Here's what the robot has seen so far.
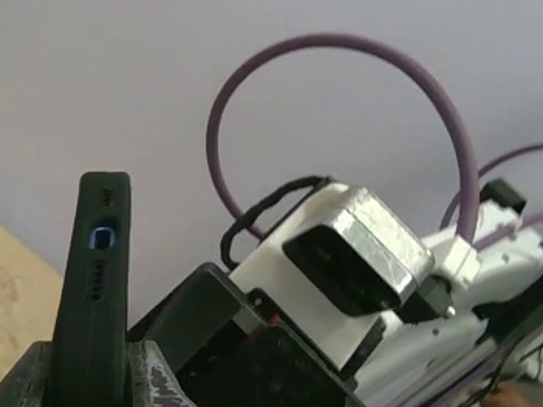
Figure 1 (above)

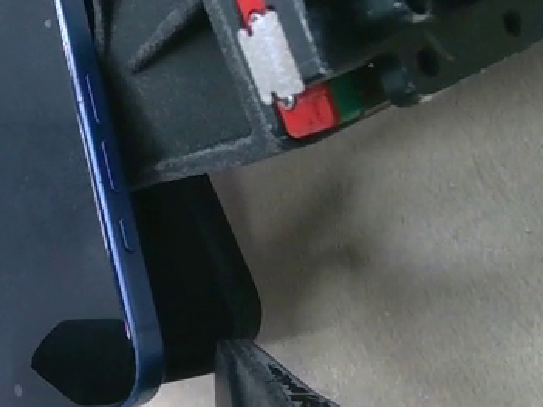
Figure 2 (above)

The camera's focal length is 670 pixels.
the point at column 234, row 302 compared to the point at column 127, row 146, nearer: The point at column 127, row 146.
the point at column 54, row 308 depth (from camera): 14 centimetres.
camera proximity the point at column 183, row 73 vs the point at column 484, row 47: The point at column 484, row 47.
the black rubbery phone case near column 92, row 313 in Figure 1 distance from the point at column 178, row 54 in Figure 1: 65 centimetres.
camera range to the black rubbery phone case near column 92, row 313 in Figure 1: 11 centimetres.
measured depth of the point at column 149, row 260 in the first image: 81 centimetres.
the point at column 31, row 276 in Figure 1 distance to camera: 72 centimetres.
